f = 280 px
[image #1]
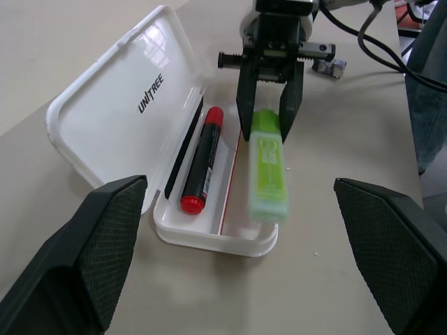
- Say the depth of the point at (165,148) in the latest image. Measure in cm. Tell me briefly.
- Maybe 24.8 cm.
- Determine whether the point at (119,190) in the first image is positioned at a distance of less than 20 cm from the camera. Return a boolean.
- true
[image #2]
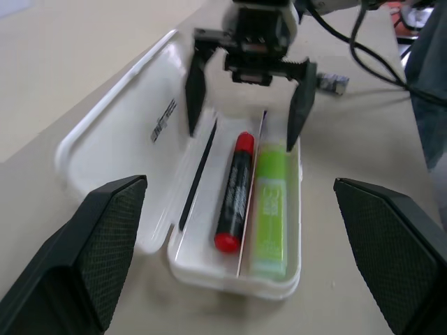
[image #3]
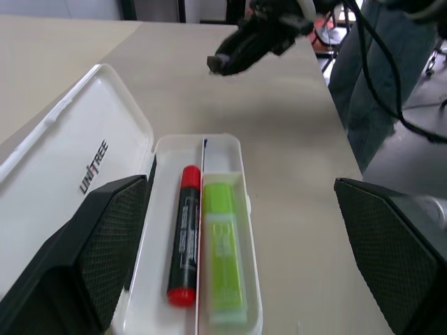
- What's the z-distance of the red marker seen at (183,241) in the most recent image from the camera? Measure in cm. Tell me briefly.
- The red marker seen at (183,241) in the most recent image sits about 19.9 cm away.
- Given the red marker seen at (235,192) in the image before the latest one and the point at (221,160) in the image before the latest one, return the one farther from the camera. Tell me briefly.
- The point at (221,160) in the image before the latest one lies farther out.
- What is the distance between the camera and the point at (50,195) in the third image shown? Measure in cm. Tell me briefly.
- Roughly 15.6 cm from the viewpoint.
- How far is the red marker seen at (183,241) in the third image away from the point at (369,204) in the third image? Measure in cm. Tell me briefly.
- approx 14.5 cm
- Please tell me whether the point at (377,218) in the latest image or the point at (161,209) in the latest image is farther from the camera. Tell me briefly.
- My answer is the point at (161,209) in the latest image.
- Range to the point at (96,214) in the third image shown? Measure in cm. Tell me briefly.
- 6.7 cm or so.
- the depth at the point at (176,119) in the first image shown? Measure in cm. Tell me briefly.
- The camera is 27.2 cm from the point at (176,119) in the first image shown.
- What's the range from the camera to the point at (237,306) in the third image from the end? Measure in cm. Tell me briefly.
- Around 16.6 cm.
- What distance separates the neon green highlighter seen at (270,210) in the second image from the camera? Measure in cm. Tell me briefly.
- It's 21.0 cm away.
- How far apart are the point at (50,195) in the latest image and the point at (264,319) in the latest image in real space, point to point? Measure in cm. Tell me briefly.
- Around 15.2 cm.
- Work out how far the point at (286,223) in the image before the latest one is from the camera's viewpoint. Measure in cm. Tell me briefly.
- That's 20.6 cm.
